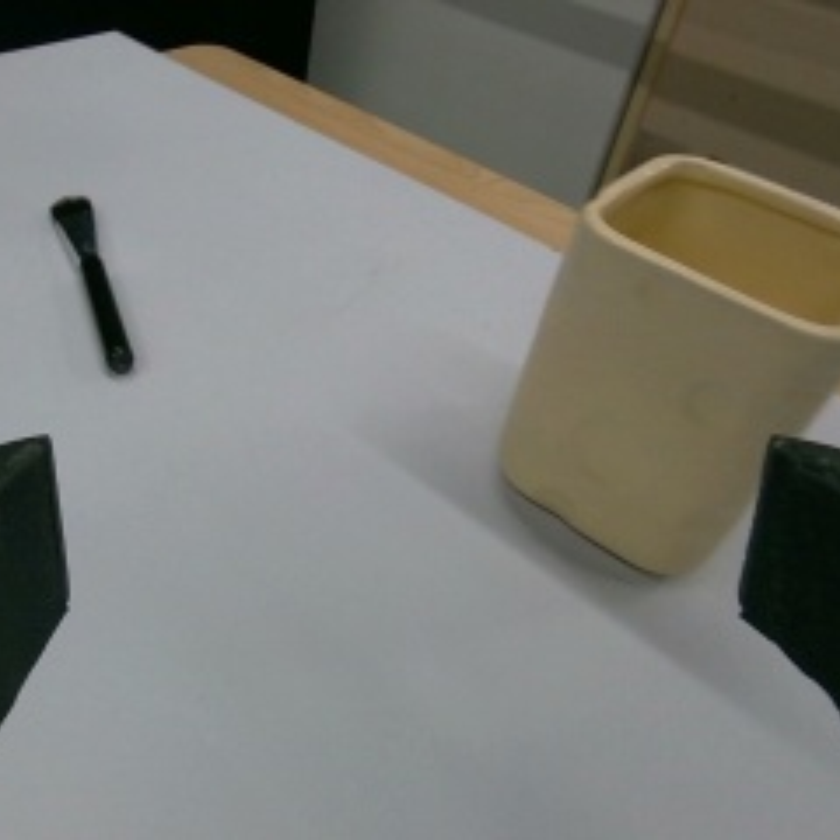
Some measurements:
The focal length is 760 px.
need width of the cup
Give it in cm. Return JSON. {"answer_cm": 7.7}
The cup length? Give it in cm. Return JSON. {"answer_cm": 12.7}
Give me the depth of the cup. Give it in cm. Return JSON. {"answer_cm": 26.0}
